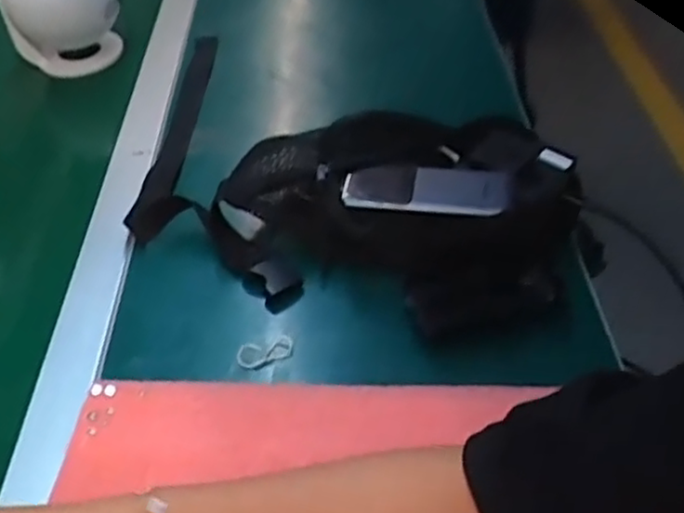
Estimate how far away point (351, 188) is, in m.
0.513
